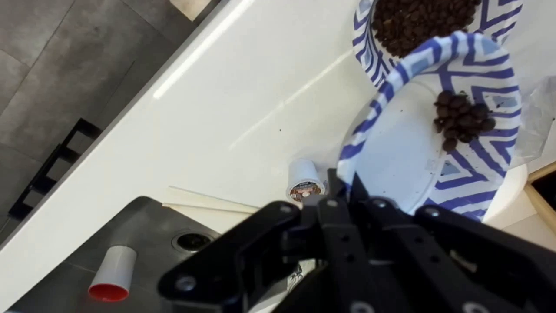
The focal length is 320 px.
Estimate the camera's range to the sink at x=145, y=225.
78.5 centimeters

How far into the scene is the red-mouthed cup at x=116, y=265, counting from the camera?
78.8 centimeters

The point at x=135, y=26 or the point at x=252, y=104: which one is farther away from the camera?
the point at x=135, y=26

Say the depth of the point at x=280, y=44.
32.5 centimeters

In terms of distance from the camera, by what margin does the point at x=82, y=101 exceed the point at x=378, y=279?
119.1 centimeters

